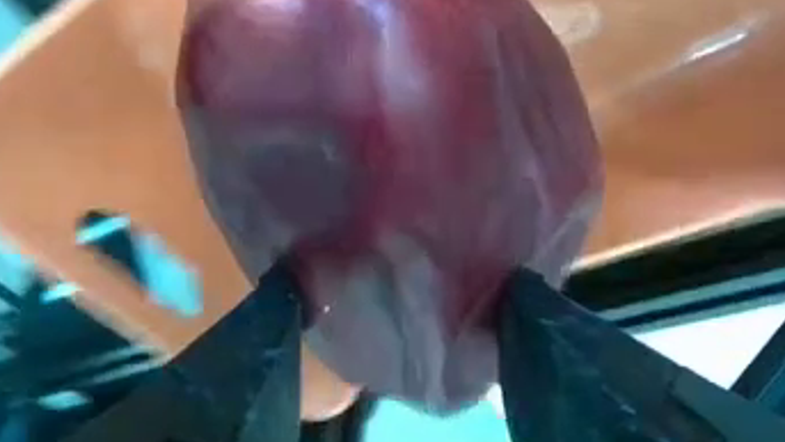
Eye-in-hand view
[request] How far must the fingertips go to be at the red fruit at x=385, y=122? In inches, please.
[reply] 1.3
